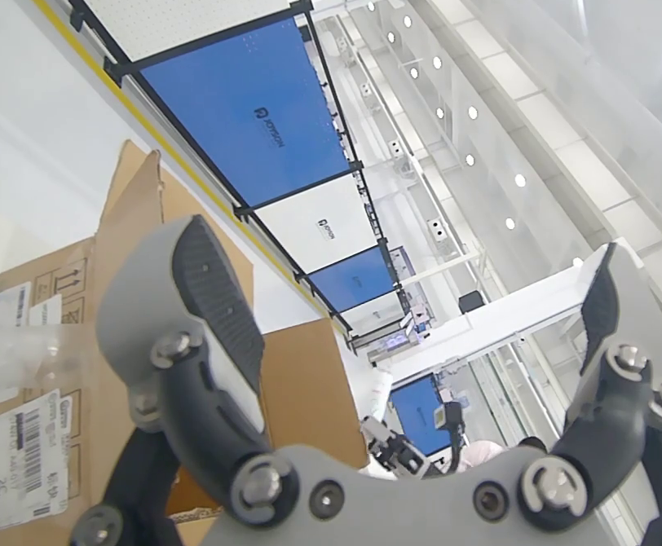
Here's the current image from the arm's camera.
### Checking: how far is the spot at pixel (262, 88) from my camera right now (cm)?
258.7cm.

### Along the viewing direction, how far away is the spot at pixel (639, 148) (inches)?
292.6in.

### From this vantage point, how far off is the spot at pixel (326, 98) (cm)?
274.1cm.

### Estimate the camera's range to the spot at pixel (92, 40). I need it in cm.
218.0cm.

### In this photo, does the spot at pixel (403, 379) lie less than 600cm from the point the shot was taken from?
No.

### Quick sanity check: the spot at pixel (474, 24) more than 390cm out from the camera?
Yes.

